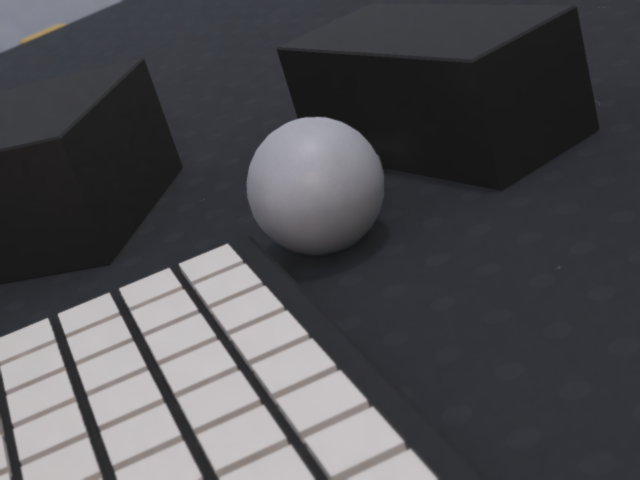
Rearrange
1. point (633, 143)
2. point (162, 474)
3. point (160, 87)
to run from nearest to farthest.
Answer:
point (162, 474) < point (633, 143) < point (160, 87)

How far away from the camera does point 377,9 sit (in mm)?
428

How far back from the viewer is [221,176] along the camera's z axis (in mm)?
442

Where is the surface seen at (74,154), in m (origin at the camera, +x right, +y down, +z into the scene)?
(-0.084, -0.029, 0.377)

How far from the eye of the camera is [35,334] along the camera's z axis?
1.021 feet

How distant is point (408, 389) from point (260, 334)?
3.9 cm

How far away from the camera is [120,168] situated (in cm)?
40.8

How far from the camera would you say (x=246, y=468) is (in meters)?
0.223

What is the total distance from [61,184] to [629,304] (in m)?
0.200

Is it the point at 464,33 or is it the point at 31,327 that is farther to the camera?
the point at 464,33

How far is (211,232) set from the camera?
39.0 cm

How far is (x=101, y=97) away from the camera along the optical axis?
1.325 feet

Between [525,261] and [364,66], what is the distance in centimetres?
10.7

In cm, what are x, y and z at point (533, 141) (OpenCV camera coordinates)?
(6.9, -3.2, 35.6)

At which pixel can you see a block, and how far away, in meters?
(450, 86), 0.347 meters

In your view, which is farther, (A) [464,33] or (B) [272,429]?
(A) [464,33]

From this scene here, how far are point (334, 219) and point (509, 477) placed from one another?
119 mm

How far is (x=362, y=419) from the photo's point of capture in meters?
0.227
